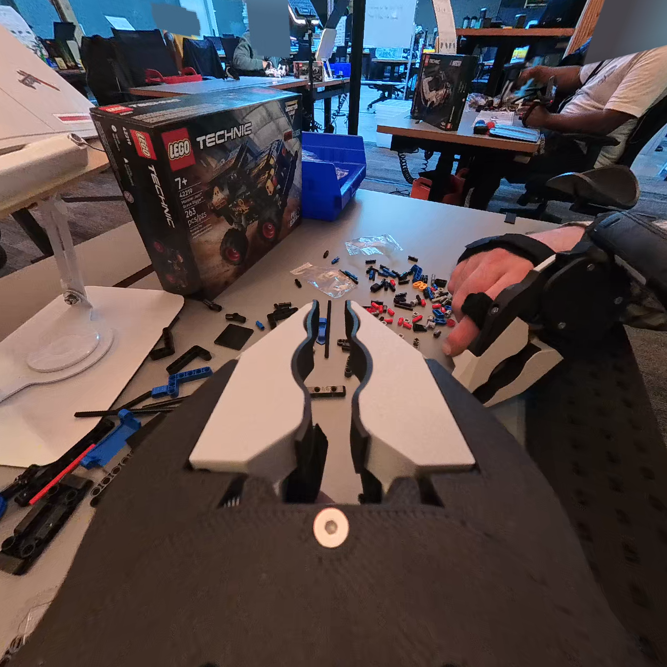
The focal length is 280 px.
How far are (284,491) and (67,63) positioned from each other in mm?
5029

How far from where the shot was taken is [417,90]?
153.9 centimetres

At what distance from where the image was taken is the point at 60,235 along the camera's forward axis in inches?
11.04

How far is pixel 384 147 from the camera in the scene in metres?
3.684

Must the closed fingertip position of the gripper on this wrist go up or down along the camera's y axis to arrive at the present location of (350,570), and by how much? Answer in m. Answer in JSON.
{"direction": "down", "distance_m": 0.053}

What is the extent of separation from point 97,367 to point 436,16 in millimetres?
2242

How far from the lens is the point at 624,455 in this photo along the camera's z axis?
0.214 meters

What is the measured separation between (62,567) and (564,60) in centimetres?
297.8

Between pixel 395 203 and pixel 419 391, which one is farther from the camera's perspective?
pixel 395 203

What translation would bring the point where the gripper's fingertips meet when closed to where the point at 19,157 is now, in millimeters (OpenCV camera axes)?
(-224, -110, 48)

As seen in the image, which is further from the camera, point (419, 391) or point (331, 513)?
point (419, 391)

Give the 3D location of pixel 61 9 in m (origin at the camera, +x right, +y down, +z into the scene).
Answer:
(-3.868, -4.608, 3.977)

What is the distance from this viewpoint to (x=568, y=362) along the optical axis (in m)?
0.227

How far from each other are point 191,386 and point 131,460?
0.769ft

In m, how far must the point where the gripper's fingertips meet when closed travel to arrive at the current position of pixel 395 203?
0.538

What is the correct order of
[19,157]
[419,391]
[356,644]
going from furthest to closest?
1. [19,157]
2. [419,391]
3. [356,644]

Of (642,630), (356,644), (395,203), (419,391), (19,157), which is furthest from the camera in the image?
(395,203)

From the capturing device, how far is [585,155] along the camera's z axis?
4.566 ft

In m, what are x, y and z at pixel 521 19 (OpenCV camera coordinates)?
(1.191, -1.982, 1.769)

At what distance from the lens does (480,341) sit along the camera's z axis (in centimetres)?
21.2

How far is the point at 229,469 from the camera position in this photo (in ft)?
0.206

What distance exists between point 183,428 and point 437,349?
28.8 centimetres

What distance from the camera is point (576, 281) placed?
0.627ft

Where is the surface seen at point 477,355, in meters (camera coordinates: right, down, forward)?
(0.110, 0.017, 0.215)

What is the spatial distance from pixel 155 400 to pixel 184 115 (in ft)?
0.860

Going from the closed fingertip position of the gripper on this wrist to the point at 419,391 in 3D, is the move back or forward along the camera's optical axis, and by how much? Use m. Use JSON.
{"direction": "back", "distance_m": 0.070}

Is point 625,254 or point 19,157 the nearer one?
point 625,254
